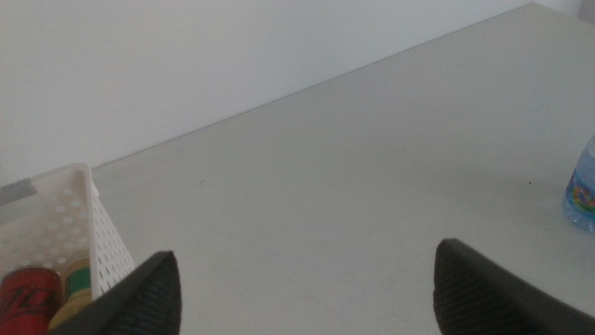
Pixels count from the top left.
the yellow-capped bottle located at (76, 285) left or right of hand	left
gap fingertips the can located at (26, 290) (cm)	39.1
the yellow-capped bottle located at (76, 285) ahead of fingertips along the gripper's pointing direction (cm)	23.9
